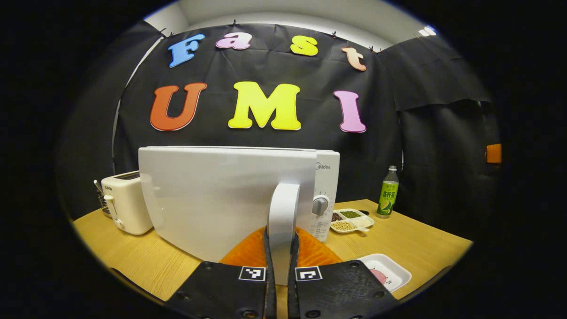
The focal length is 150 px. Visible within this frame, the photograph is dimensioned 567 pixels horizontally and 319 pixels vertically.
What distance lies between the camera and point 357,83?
2.395ft

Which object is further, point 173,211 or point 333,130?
point 333,130

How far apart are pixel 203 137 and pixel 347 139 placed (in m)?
0.69

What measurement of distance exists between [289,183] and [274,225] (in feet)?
0.13

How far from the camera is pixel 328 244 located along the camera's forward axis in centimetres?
30.3

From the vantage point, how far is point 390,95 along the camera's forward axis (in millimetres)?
755

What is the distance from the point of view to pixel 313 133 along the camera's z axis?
2.250ft

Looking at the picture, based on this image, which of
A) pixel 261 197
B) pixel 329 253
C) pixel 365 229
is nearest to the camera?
pixel 329 253

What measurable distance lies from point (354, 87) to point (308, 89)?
1.007 ft

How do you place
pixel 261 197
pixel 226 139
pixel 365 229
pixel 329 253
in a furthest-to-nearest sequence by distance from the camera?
pixel 226 139, pixel 365 229, pixel 261 197, pixel 329 253

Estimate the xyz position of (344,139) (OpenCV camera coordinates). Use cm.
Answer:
(30.8, -11.8, 70.7)

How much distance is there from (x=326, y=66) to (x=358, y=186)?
80.6 cm

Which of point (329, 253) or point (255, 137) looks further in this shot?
point (255, 137)

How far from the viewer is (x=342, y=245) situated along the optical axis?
29.2 centimetres

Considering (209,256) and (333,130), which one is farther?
(333,130)

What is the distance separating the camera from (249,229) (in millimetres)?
127

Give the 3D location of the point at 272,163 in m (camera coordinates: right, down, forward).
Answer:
(-0.009, 0.003, 0.121)

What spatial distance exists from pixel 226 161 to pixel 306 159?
0.07m

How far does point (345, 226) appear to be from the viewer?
0.37 metres

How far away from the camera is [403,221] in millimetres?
355

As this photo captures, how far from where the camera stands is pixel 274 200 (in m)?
0.10

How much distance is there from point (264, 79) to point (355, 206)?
2.611 ft

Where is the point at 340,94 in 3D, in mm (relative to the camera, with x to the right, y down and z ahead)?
(310, -403, 711)
